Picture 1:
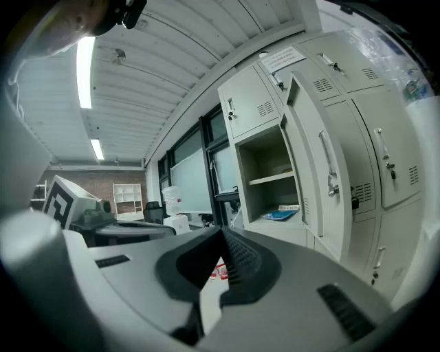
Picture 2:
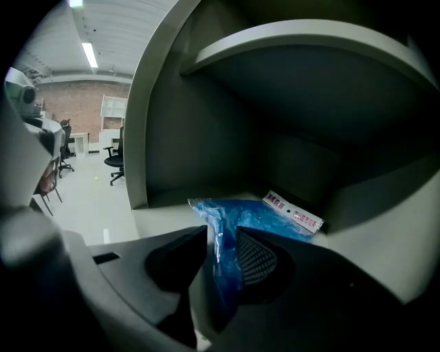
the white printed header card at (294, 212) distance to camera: 17 cm
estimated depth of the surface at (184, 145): 17 cm
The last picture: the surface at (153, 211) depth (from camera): 12 cm
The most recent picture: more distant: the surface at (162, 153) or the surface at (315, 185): The surface at (315, 185)
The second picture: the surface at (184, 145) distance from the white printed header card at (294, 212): 23 cm
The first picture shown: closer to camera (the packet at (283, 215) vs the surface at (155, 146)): The packet at (283, 215)
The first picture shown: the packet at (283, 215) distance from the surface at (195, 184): 184 cm
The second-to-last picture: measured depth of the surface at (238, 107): 53 cm
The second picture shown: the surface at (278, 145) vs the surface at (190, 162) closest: The surface at (190, 162)
